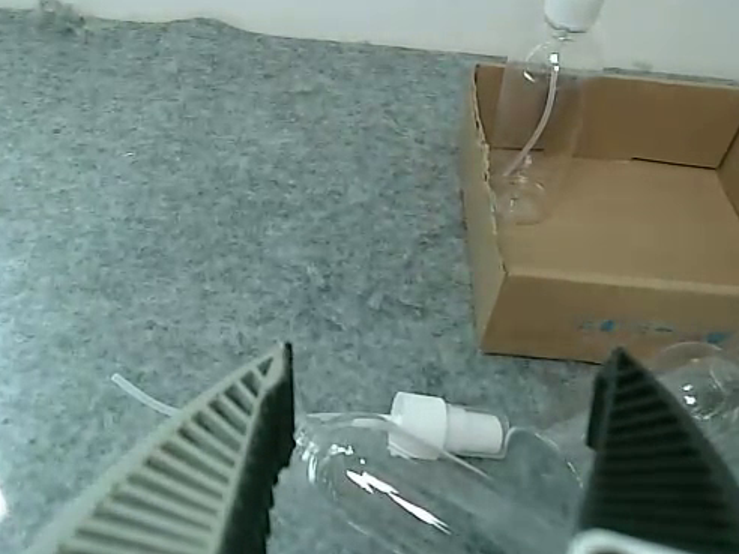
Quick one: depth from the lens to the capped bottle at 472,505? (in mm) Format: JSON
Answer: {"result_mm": 248}
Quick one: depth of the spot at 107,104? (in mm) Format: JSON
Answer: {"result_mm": 393}
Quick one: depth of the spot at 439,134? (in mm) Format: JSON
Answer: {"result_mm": 407}
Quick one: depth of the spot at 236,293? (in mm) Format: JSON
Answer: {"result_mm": 314}
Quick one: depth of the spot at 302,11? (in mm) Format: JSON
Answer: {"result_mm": 495}
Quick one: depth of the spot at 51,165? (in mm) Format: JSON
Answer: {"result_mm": 356}
